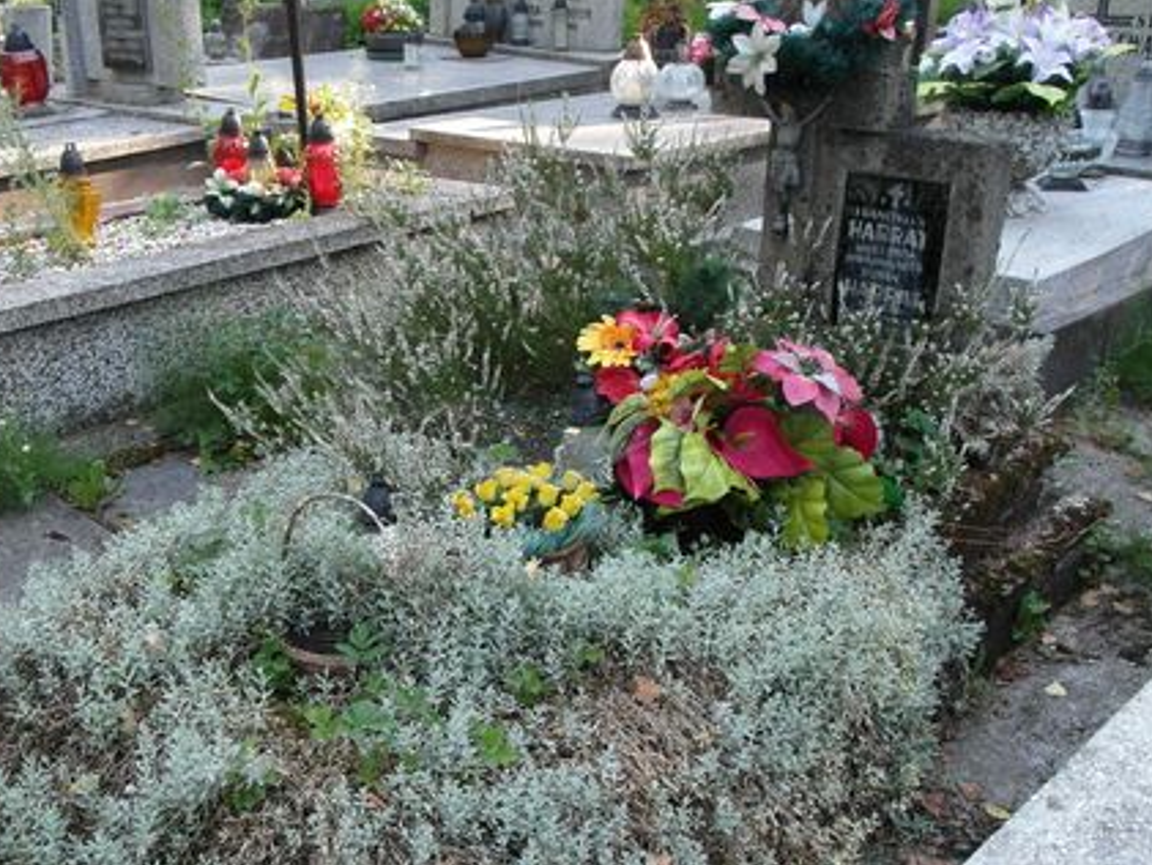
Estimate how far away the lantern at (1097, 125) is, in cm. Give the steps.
Edges: (1105, 79), (1093, 163)
Actual span: about 28.2 cm
Apparent span = sqrt((1105 - 1093)^2 + (163 - 79)^2) = 85 px
Focal length: about 1210 px
Depth = focal length * actual span / apparent span = 1210 * 28.2 / 85 = 401.4 cm
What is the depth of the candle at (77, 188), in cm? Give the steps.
Edges: (67, 142), (92, 246)
Actual span: about 31.2 cm
Apparent span = sqrt((92 - 67)^2 + (246 - 142)^2) = 107 px
Depth = focal length * actual span / apparent span = 1210 * 31.2 / 107 = 352.8 cm
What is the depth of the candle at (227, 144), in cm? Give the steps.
Edges: (232, 108), (227, 177)
Actual span: about 24.3 cm
Apparent span = sqrt((232 - 227)^2 + (177 - 108)^2) = 69 px
Depth = focal length * actual span / apparent span = 1210 * 24.3 / 69 = 426.1 cm
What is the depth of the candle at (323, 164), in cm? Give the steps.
Edges: (314, 115), (327, 211)
Actual span: about 32.4 cm
Apparent span = sqrt((327 - 314)^2 + (211 - 115)^2) = 97 px
Depth = focal length * actual span / apparent span = 1210 * 32.4 / 97 = 404.2 cm
